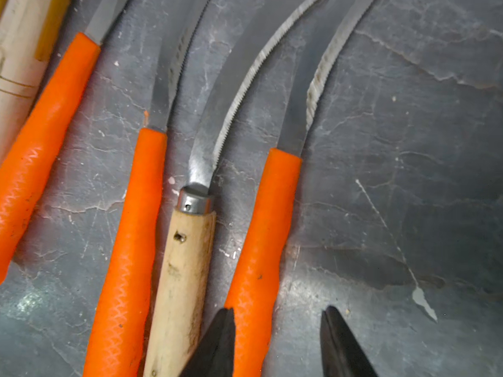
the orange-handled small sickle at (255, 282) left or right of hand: left
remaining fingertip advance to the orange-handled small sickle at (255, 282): 1.2 in
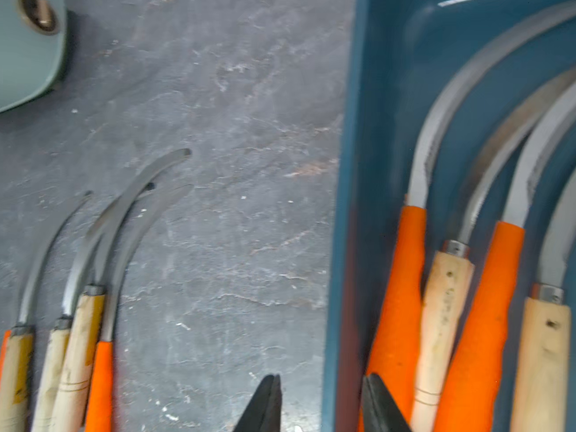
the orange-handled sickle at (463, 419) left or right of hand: right
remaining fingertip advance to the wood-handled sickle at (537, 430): 1.2 in
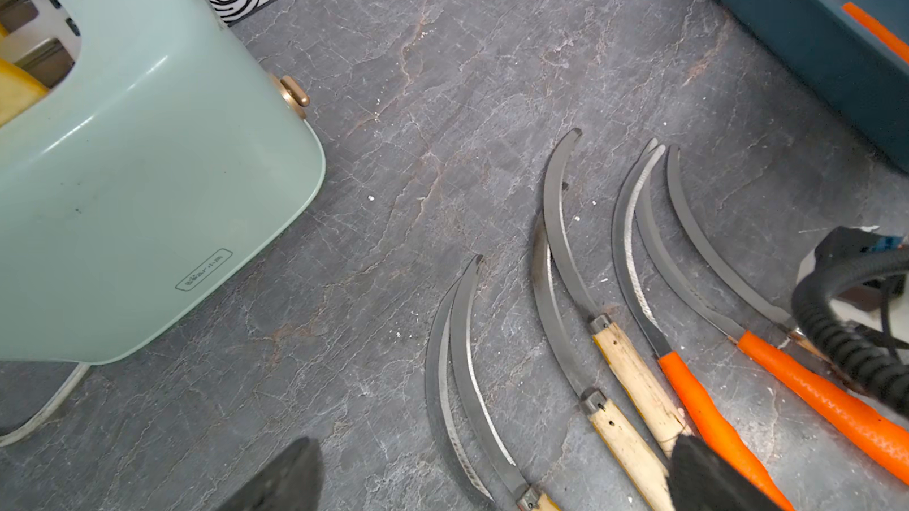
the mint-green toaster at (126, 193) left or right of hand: left
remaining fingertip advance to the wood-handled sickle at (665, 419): 4.4 in
